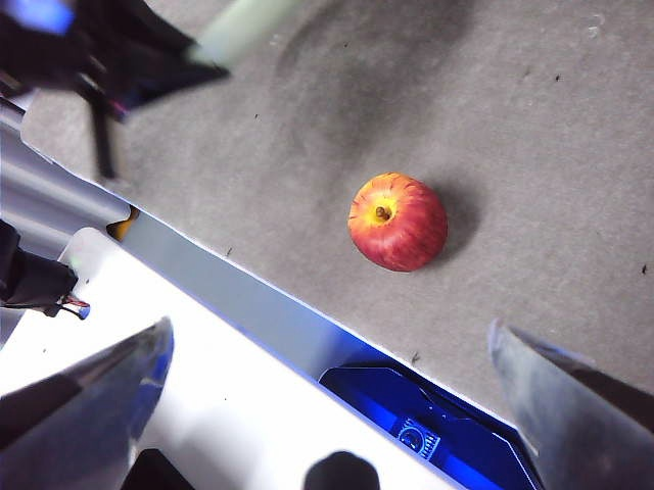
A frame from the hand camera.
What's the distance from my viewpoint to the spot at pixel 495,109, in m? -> It's 0.383 m away.
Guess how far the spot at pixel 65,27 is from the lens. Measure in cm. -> I'd say 27.1 cm.
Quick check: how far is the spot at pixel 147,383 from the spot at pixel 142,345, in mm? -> Close to 10 mm.
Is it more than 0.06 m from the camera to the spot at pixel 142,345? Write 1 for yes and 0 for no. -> 1
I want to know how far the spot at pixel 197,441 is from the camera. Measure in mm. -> 399 mm from the camera.
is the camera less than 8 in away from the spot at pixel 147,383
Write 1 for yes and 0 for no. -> 1
